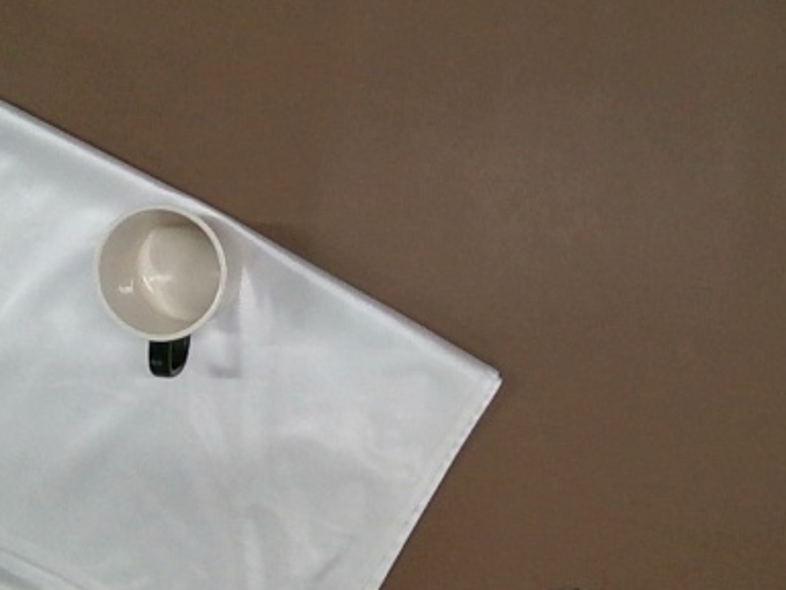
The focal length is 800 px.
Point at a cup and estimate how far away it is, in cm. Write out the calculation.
Position in the image: (164, 267)
Edge pixels: (124, 217), (200, 327)
Size in the image = sqrt((200 - 124)**2 + (327 - 217)**2) = 134 px
Real size ~ 10.3 cm
Depth = focal length * real size / size in the image = 800 * 10.3 / 134 = 61.5 cm
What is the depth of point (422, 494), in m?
0.635
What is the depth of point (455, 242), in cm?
62.4
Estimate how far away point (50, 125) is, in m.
0.628
